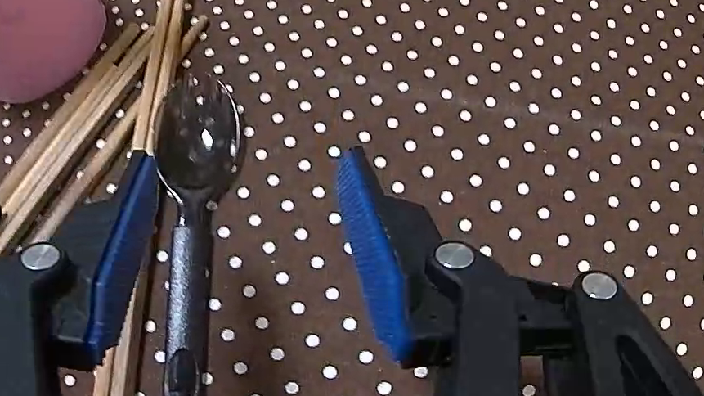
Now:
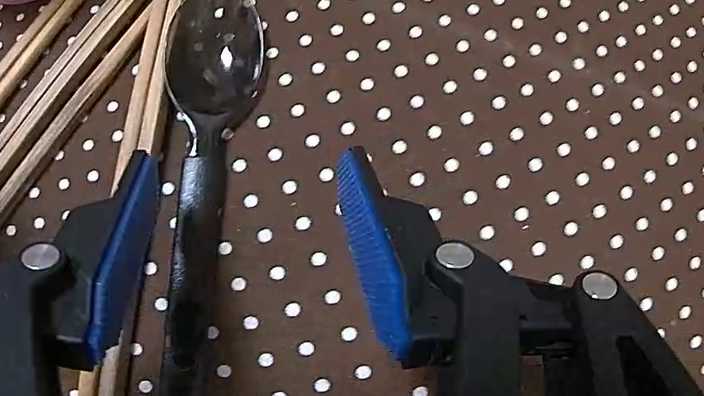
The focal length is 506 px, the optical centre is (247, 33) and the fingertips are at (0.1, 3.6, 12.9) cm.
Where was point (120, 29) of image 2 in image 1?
[113, 113]
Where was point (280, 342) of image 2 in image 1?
[270, 382]
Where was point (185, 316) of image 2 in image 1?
[182, 362]
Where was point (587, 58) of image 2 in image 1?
[542, 102]
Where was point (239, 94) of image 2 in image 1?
[220, 169]
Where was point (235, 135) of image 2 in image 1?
[219, 206]
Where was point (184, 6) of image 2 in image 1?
[168, 96]
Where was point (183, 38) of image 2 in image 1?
[169, 124]
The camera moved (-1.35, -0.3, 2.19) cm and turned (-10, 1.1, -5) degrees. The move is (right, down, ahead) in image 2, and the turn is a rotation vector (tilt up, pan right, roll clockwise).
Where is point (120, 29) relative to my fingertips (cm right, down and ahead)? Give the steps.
In image 1: (113, 113)
Lens distortion: too large to triangulate
Depth ≈ 19.4 cm
Right of the camera = (x - centre x) * depth / focal length = (120 - 247) * 19.4 / 506 = -4.9 cm
Down from the camera = (y - centre y) * depth / focal length = (29 - 33) * 19.4 / 506 = -0.2 cm
Offset = (right, down, depth) - fingertips = (-4.9, -0.2, 19.4) - (0.1, 3.6, 12.9) = (-5.0, -3.8, 6.5) cm
Between the fingers? no
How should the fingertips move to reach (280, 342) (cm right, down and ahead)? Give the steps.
In image 1: (270, 382)
Lens distortion: too large to triangulate
Depth ≈ 12.2 cm
Right of the camera ≈ 0.9 cm
Down from the camera ≈ 8.6 cm
Offset = (right, down, depth) - fingertips = (0.9, 8.6, 12.2) - (0.1, 3.6, 12.9) = (0.8, 5.0, -0.7) cm
Between the fingers? no
